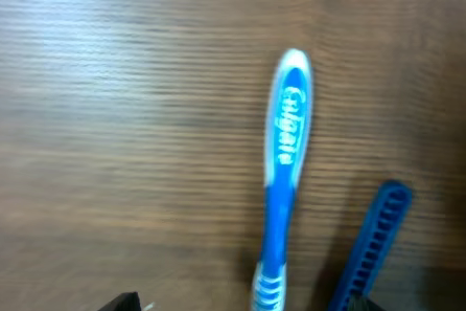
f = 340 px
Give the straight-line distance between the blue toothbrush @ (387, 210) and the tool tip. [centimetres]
7.3
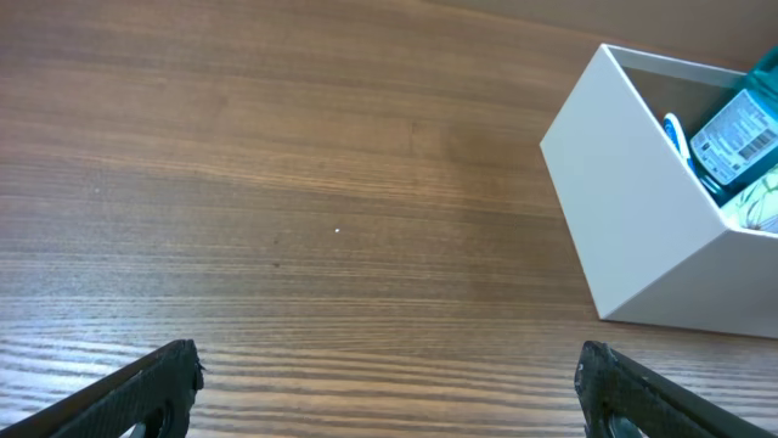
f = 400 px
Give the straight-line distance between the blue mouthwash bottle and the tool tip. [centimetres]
36.5
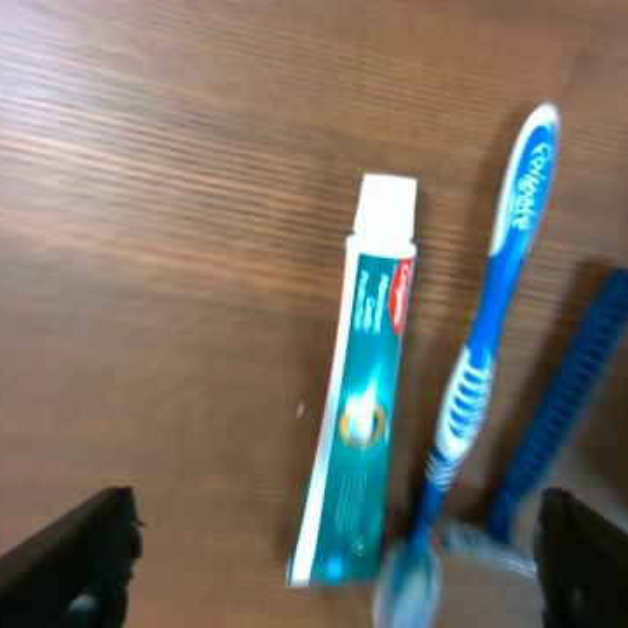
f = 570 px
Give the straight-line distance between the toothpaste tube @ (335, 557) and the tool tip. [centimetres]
10.8
